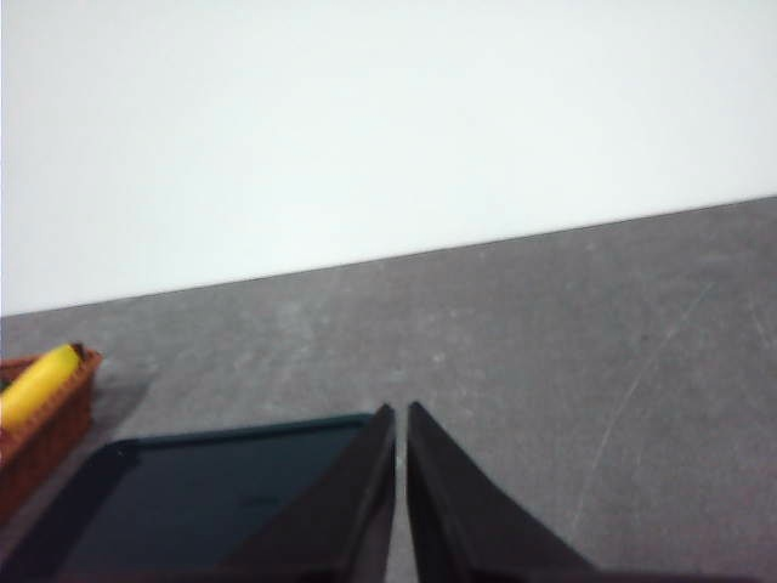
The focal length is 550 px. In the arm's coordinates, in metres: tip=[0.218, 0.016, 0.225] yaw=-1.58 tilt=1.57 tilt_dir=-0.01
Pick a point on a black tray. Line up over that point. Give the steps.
Black tray: at (196, 492)
Going straight down, the gripper lands: below the picture
Error right in the picture ≈ -0.204 m
Error up in the picture ≈ 0.234 m
Picture right, in the arm's axes = (cos(yaw), sin(yaw)) = (cos(-1.58), sin(-1.58)) = (-0.009, -1.000)
Picture up, in the arm's axes = (-sin(yaw), cos(yaw)) = (1.000, -0.009)
Move = error right × picture right + error up × picture up = -0.204 × (-0.009, -1.000) + 0.234 × (1.000, -0.009) = (0.236, 0.202) m
Target = tip + move = (0.218, 0.016) + (0.236, 0.202) = (0.454, 0.218) m
Length of the move = √(0.236² + 0.202²) = 0.311 m
Lined up before moving (within 0.02 m)? 0.311 ≥ 0.02, so no
